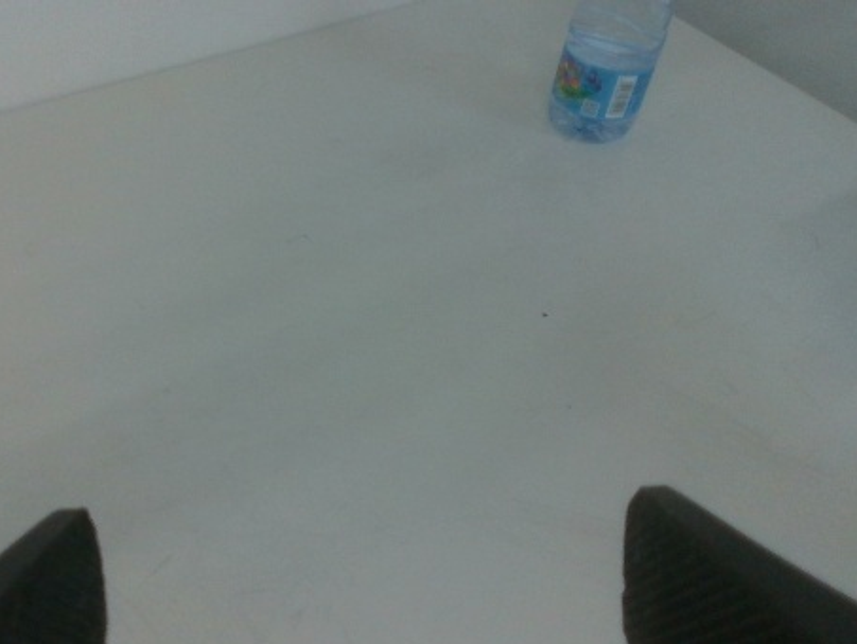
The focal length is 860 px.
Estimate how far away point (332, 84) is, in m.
0.71
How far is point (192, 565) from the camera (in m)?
0.40
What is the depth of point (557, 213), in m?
0.60
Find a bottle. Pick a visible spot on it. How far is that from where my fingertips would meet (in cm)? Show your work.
Where the fingertips would meet: pixel (372, 564), depth ≈ 11.9 cm
Bottle: pixel (610, 69), depth ≈ 56.8 cm
Forward = object depth - fingertip depth = 56.8 - 11.9 = 44.9 cm
Right of the fingertips ≈ 17.2 cm
Down from the fingertips ≈ -21.1 cm
Straight-line distance = sqrt(forward^2 + right^2 + down^2) = sqrt(44.9^2 + 17.2^2 + (-21.1)^2) = 52.5 cm
